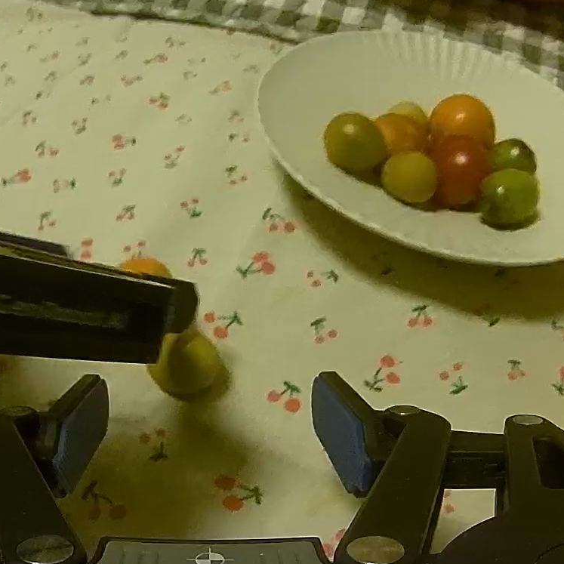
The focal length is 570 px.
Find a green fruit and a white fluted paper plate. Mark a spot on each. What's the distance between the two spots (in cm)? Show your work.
Green fruit: pixel (355, 145), depth ≈ 26.5 cm
White fluted paper plate: pixel (325, 77), depth ≈ 32.3 cm
Gap across the image ≈ 5.3 cm
Depth gap = 32.3 − 26.5 = 5.8 cm
Total distance = √(gap across the image² + depth gap²) = √(5.3² + 5.8²) = 7.9 cm
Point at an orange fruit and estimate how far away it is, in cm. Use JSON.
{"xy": [460, 115], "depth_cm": 28.2}
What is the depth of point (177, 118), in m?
0.340
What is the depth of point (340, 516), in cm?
17.4
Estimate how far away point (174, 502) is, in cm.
18.1
